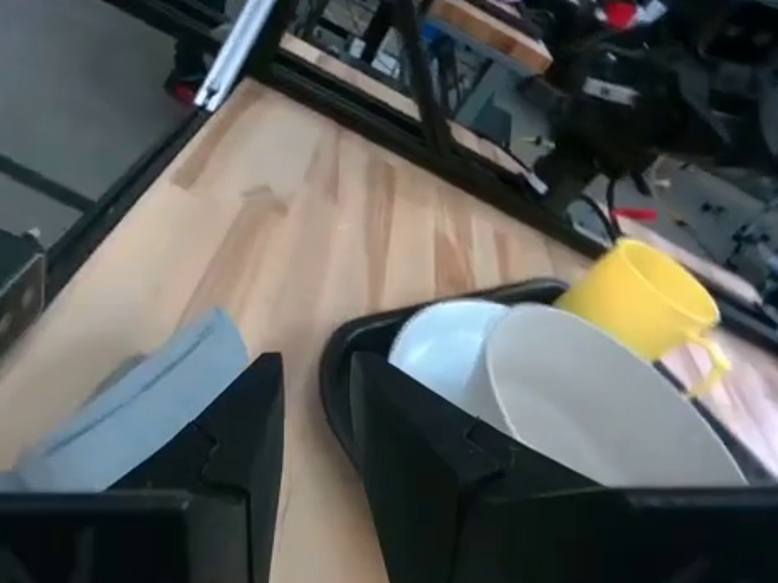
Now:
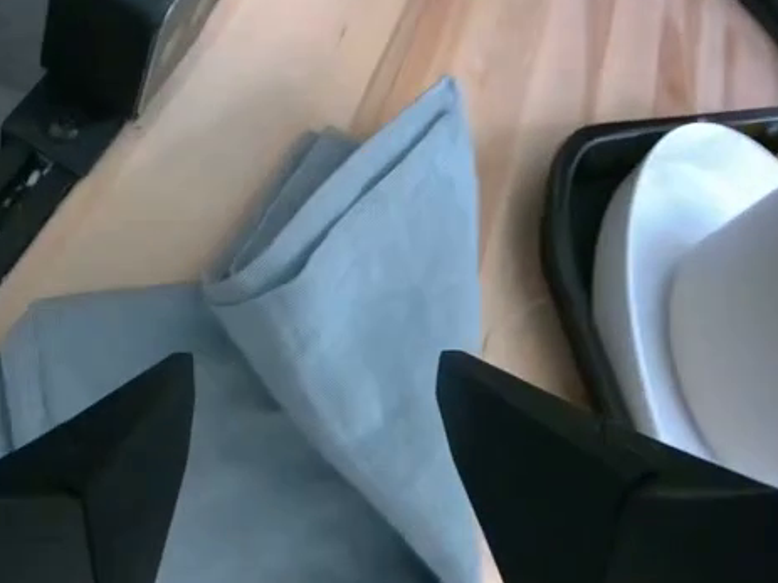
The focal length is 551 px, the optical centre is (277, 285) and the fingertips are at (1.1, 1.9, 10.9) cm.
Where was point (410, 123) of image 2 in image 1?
[182, 340]
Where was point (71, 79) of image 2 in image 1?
out of view
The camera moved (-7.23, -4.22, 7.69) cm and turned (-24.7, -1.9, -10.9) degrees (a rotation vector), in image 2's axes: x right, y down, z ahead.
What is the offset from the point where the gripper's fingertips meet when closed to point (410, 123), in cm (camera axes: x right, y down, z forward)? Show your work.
Match in image 1: (182, 340)
Lens distortion: small
Without the rotation = (182, 340) rotated by (24.7, 1.9, 10.9) degrees = (210, 78)
Disparity in x = 210 - 410 = -200 px
Pixels from centre = 210 - 277 = -67 px
Depth = (focal length * move right - pixels from centre * move ahead) / disparity = (551 * (-7.23) - (-67) * 7.69) / (-200) = (-3983.73 - (-515.23)) / (-200) = -3468.5 / (-200) = 17.3 cm
Right of the camera = (x - centre x) * depth / focal length = (410 - 277) * 17.3 / 551 = 4.2 cm
Down from the camera = (y - centre y) * depth / focal length = (123 - 285) * 17.3 / 551 = -5.1 cm
From the fingertips = (right, down, depth) - fingertips = (4.2, -5.1, 17.3) - (1.1, 1.9, 10.9) = (3.1, -7.0, 6.4) cm
Would closing now pinch that exact spot? no
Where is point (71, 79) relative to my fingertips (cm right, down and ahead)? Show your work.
Match in image 1: out of view, so can't triangulate
Depth by eye: about 14.2 cm
Right of the camera = (x - centre x) * depth / focal length = (71 - 277) * 14.2 / 551 = -5.3 cm
Down from the camera = (y - centre y) * depth / focal length = (79 - 285) * 14.2 / 551 = -5.3 cm
From the fingertips = (right, down, depth) - fingertips = (-5.3, -5.3, 14.2) - (1.1, 1.9, 10.9) = (-6.4, -7.2, 3.3) cm
Would closing now pinch that exact spot? no
